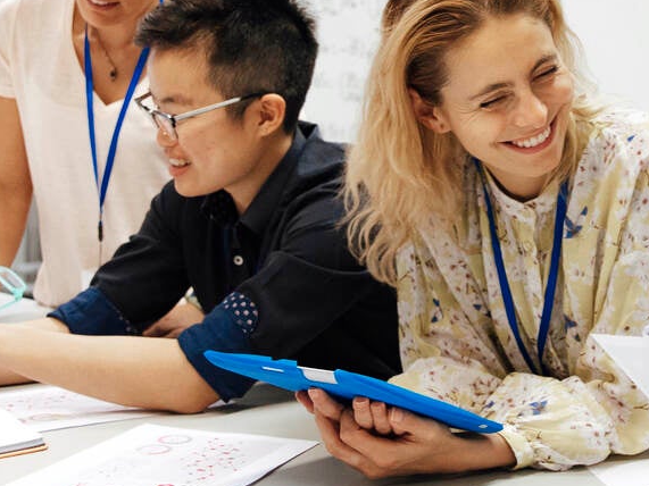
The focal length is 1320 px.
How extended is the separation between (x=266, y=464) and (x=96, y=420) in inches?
12.5

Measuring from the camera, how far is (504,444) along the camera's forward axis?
4.91 ft

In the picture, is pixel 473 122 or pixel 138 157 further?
pixel 138 157

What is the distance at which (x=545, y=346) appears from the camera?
1.65 meters

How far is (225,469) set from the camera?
1.55 metres

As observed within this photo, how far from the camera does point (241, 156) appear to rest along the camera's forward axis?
1839 millimetres

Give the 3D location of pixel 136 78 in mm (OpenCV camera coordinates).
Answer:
(-315, -278, 2256)

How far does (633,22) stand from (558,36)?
1498 mm

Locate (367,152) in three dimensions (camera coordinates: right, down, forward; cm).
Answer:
(6, -12, 168)

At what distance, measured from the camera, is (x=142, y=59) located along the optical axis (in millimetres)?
2230

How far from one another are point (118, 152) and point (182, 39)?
19.9 inches

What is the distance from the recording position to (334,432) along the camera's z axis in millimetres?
1487

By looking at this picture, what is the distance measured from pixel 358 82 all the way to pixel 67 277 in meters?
1.41

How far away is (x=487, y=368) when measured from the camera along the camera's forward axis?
1.68 m

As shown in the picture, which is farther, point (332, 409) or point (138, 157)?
point (138, 157)

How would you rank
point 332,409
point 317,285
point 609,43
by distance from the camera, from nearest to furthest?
point 332,409, point 317,285, point 609,43

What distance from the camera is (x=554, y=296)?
64.1 inches

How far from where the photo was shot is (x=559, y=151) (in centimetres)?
158

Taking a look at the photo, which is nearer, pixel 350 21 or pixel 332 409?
pixel 332 409

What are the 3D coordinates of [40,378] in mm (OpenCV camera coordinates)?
(-373, 178, 1799)

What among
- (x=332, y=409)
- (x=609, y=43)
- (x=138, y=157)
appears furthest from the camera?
(x=609, y=43)

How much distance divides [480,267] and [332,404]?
312 millimetres

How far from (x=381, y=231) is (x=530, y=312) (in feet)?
0.70
